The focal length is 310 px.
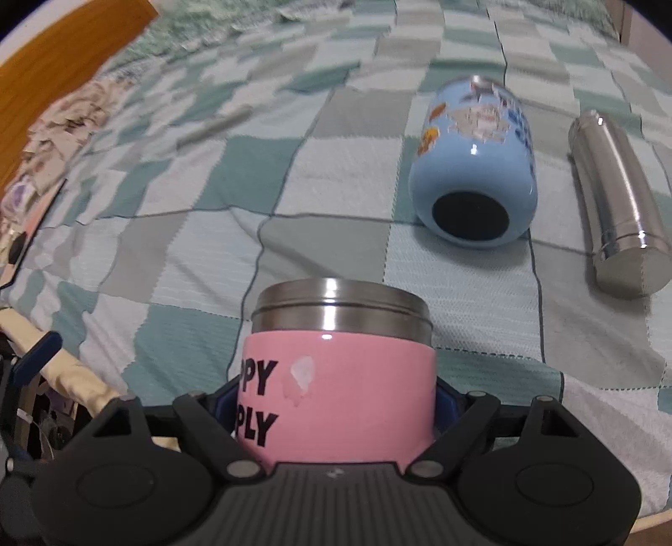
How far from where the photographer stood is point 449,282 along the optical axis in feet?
0.612

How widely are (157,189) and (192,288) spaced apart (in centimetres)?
18.0

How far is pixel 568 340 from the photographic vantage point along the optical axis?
6.03 inches

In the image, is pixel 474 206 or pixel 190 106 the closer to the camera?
pixel 474 206

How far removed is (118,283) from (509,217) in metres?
0.345

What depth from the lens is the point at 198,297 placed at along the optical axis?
9.07 inches

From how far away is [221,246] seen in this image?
247 mm

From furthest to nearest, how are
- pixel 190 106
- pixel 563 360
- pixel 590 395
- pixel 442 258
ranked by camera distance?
pixel 190 106, pixel 442 258, pixel 563 360, pixel 590 395

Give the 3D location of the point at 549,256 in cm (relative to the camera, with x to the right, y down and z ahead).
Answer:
(14.6, -3.3, 18.1)

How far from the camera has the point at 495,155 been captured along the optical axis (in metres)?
0.139

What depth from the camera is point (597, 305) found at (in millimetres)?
156

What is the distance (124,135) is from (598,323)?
77.9 centimetres

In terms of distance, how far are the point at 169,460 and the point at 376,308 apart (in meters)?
0.069

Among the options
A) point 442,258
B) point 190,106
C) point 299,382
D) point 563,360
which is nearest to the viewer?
point 299,382

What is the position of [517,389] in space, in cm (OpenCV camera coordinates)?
(9.6, 4.6, 14.5)

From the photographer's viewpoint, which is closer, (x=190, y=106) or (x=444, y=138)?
(x=444, y=138)

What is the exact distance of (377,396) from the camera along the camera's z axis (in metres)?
0.084

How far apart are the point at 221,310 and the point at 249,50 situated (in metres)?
0.623

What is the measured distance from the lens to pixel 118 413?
7.2 centimetres

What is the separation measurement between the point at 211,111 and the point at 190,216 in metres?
0.236

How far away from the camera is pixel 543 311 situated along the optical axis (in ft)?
0.545

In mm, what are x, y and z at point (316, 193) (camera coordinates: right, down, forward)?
(-19, -92, 249)

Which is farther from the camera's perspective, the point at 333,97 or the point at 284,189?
the point at 333,97
